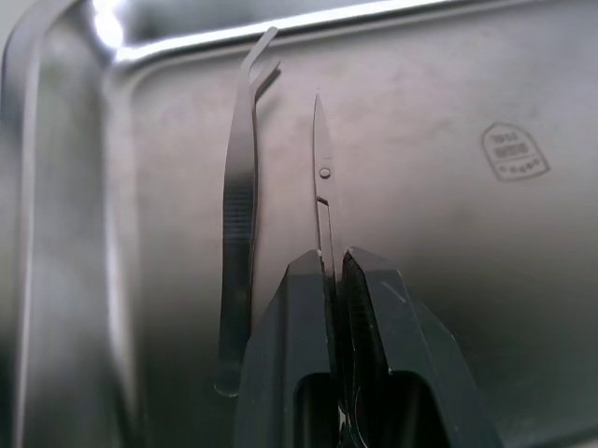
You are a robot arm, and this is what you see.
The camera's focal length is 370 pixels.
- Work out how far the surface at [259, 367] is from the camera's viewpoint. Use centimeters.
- Approx. 6.1 cm
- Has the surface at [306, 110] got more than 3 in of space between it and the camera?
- Yep
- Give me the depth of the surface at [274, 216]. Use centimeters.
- Approx. 11.2 cm
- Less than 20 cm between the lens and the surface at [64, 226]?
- Yep
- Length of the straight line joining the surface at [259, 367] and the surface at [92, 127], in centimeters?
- Approx. 10.4 cm
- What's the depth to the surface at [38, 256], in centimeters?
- Approx. 9.1 cm
